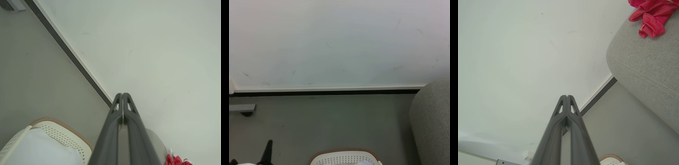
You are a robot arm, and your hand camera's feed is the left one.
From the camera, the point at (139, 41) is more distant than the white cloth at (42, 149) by 19.4 cm.
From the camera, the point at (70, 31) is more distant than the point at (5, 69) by 21.4 cm.
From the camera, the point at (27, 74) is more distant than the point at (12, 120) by 10.2 cm.
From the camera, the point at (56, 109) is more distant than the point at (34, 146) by 16.2 cm.
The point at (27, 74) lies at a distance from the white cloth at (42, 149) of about 31.7 cm.
